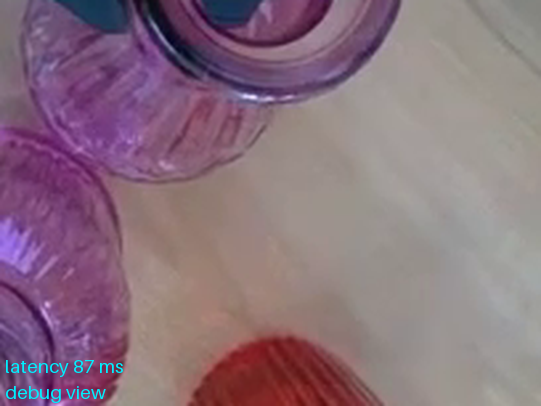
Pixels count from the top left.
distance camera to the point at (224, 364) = 25.7cm
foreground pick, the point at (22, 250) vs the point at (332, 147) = The point at (22, 250)
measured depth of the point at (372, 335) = 27.0cm
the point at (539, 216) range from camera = 27.7cm
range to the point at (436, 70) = 26.2cm
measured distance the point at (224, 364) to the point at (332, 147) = 7.2cm
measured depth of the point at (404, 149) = 26.3cm
